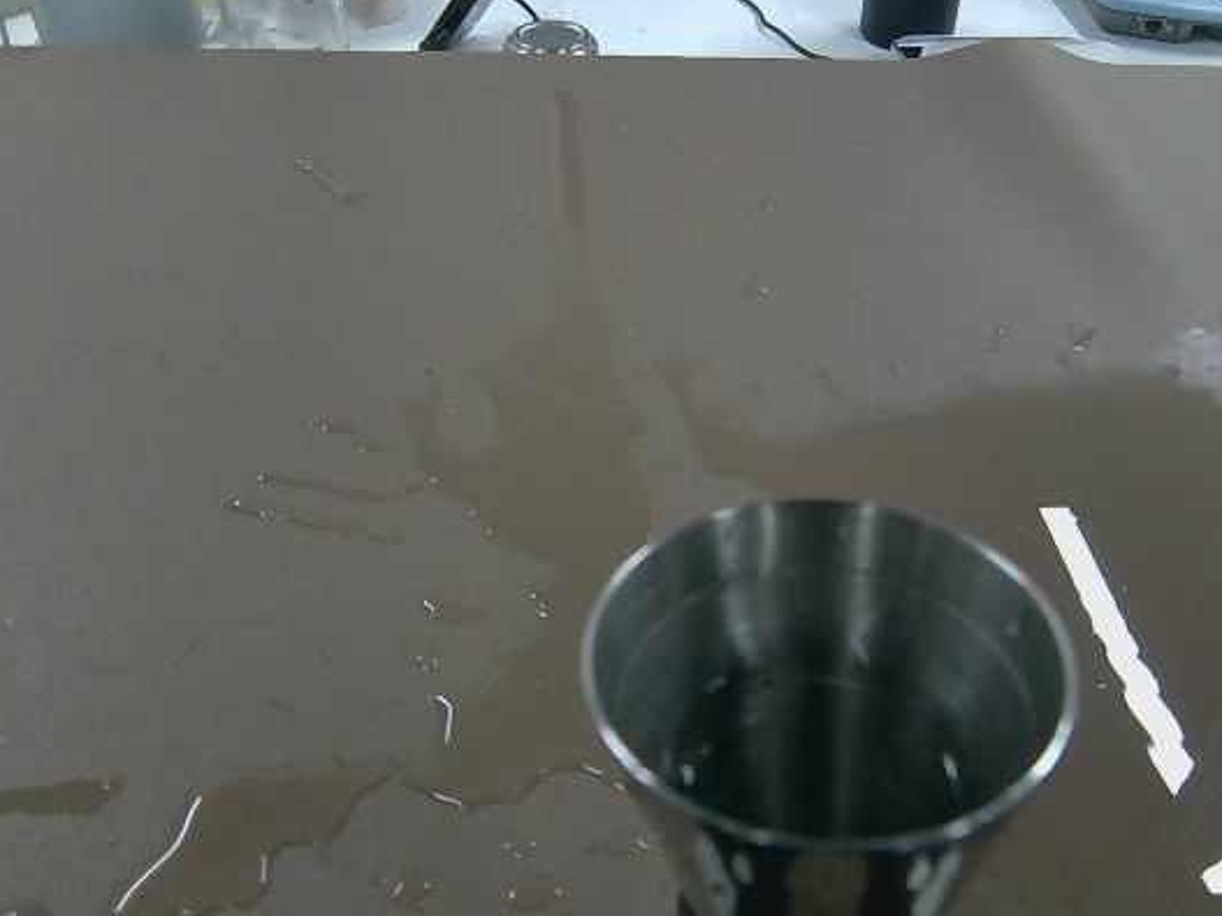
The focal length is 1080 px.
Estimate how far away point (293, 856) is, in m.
0.205
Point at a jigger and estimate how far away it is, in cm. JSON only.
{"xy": [831, 685], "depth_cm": 18.9}
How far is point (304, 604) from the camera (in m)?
0.251
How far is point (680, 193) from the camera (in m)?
0.409
